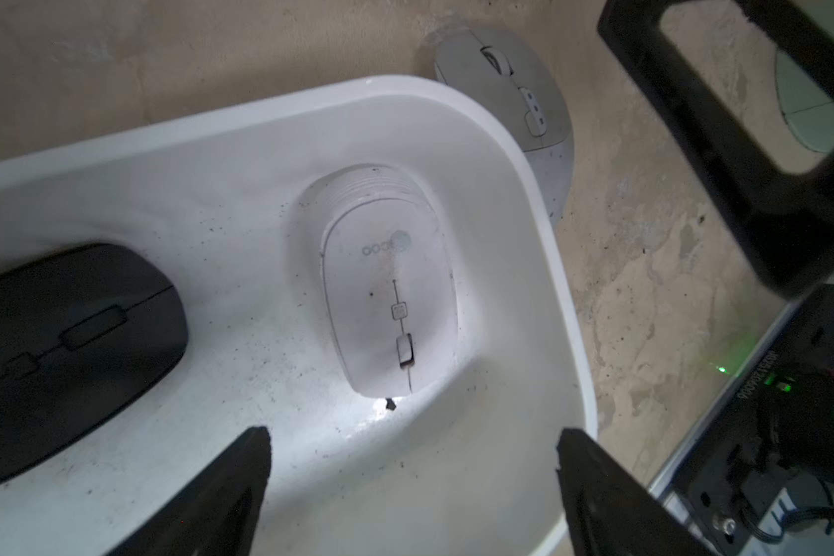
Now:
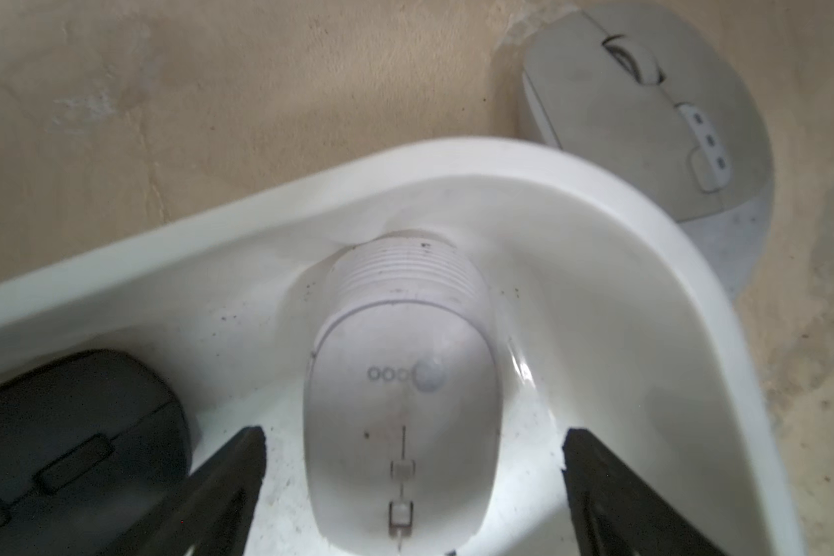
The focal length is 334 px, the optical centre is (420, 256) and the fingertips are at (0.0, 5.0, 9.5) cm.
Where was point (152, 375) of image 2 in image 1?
[154, 267]
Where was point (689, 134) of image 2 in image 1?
[525, 103]
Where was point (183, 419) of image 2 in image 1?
[181, 307]
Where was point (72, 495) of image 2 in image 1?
[91, 352]
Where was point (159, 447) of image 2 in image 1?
[164, 321]
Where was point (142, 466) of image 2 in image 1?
[152, 335]
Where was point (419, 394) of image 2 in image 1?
[398, 255]
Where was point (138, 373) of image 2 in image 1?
[143, 263]
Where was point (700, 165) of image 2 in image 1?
[531, 120]
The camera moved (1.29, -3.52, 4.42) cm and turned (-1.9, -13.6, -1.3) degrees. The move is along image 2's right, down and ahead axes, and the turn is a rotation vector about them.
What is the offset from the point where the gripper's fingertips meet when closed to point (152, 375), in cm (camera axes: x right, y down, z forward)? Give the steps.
In image 1: (154, 267)
Lens distortion: small
Without the rotation = (154, 267) rotated by (1.9, 13.6, 1.3) degrees = (265, 251)
Parallax in y = 251 - 375 = -124 px
Pixels from centre = 251 - 256 = -5 px
Depth = (focal length · move down - pixels from centre · move ahead) / parallax = (334 · (-3.52) - (-5) · 4.42) / (-124) = (-1175.68 - (-22.1)) / (-124) = -1153.58 / (-124) = 9.3 cm
Right of the camera ≈ -7.5 cm
Down from the camera ≈ 3.1 cm
Offset = (right, down, depth) - fingertips = (-7.5, 3.1, 9.3) - (0.0, 5.0, 9.5) = (-7.5, -1.9, -0.2) cm
Between the fingers? no
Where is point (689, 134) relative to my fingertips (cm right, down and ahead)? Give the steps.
In image 1: (525, 103)
Lens distortion: small
Without the rotation = (525, 103) rotated by (1.9, 13.6, 1.3) degrees = (628, 74)
Parallax in x = 628 - 689 = -61 px
Pixels from centre = 628 - 420 = 208 px
Depth = (focal length · move right - pixels from centre · move ahead) / parallax = (334 · 1.29 - 208 · 4.42) / (-61) = (430.86 - 919.36) / (-61) = -488.5 / (-61) = 8.0 cm
Right of the camera ≈ 6.5 cm
Down from the camera ≈ -2.7 cm
Offset = (right, down, depth) - fingertips = (6.5, -2.7, 8.0) - (0.0, 5.0, 9.5) = (6.5, -7.7, -1.5) cm
Between the fingers? no
